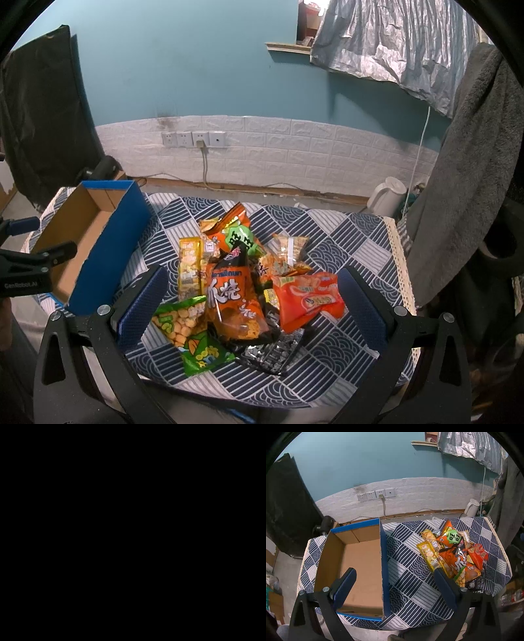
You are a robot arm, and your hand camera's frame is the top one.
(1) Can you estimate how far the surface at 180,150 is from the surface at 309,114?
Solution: About 0.641 m
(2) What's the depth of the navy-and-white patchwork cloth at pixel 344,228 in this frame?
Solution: About 0.445 m
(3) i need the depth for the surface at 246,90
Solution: About 0.706 m
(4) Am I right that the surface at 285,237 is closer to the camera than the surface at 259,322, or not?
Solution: No
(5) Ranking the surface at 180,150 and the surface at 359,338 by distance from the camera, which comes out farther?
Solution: The surface at 180,150
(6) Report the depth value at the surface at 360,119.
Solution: About 0.709 m
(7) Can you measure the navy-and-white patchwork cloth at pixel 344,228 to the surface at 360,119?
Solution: About 0.560 m
